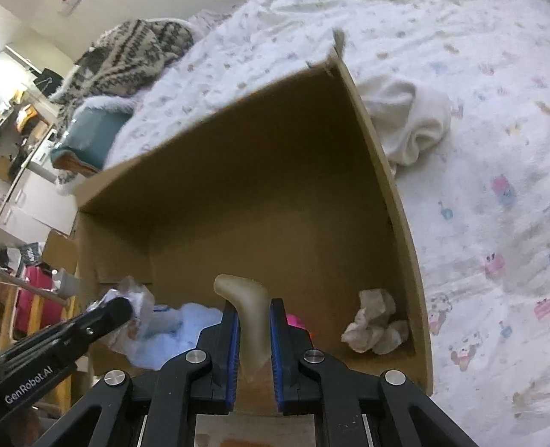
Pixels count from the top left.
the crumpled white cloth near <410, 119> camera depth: 19.5 cm
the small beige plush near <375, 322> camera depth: 15.9 cm
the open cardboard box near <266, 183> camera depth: 25.1 cm
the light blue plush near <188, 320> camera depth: 21.8 cm
